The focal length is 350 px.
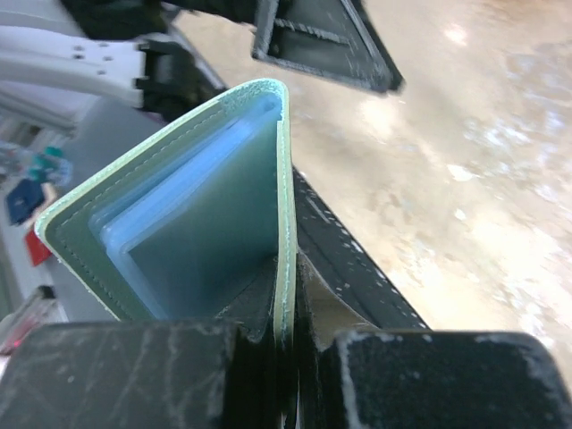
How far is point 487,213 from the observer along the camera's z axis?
1.235 ft

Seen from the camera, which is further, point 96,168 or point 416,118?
point 96,168

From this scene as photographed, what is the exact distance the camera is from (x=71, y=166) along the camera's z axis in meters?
0.693

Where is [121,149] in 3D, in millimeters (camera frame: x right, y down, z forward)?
(-312, -128, 637)

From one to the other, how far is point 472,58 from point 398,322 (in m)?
0.316

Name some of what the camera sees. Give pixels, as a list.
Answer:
- pale blue credit card (189, 211)
- card holder (286, 171)

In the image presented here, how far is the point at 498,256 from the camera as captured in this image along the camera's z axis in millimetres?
367

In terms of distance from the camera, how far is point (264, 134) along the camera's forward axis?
0.425 ft

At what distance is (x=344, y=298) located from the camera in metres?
0.428

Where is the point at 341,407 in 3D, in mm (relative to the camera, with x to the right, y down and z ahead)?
(5, 20, 37)

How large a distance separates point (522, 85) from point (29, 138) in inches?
38.41

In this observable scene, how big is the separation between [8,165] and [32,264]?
198mm

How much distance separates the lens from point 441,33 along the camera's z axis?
423 millimetres

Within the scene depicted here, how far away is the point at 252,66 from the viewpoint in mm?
542

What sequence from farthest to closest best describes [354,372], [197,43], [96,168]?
[96,168] > [197,43] > [354,372]

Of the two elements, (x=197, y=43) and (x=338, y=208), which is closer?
(x=338, y=208)

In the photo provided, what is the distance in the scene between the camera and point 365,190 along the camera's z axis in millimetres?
439

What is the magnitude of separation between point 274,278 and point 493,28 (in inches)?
17.42
